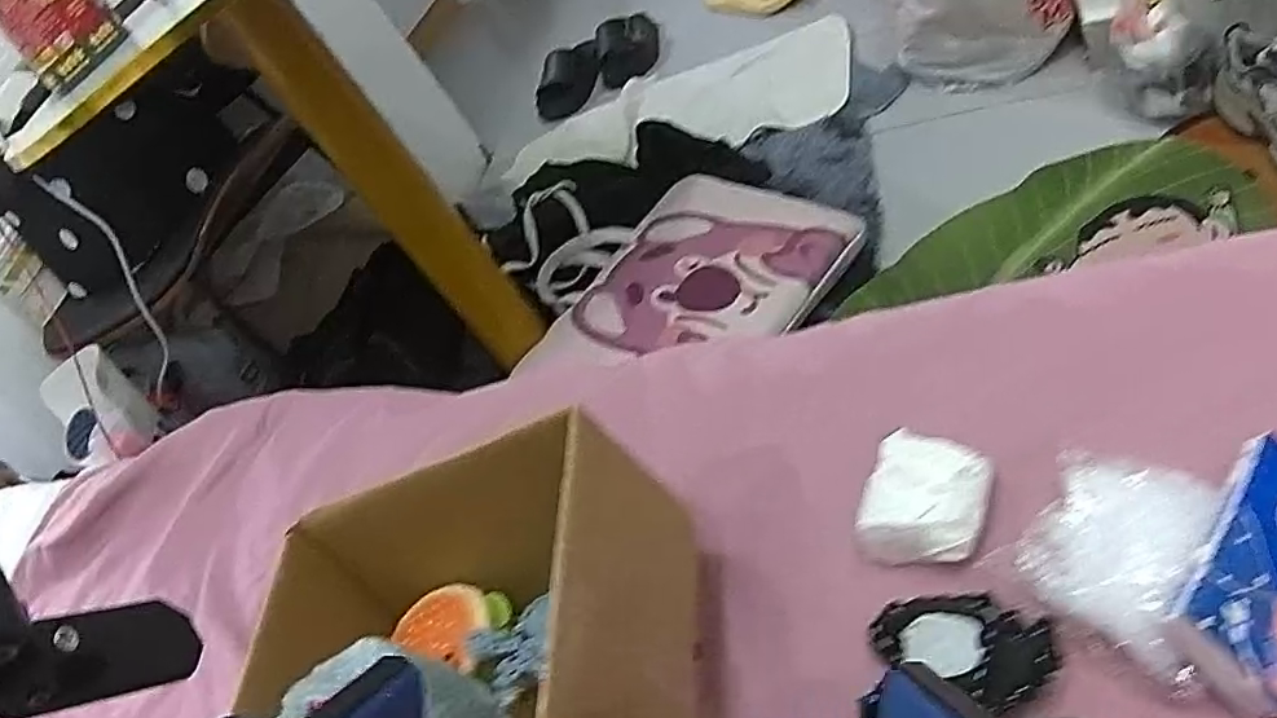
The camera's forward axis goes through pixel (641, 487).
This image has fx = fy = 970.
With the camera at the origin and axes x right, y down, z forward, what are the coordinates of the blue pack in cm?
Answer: [17.8, 4.1, 23.4]
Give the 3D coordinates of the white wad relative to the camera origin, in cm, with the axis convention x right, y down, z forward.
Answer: [9.6, 1.8, 32.7]
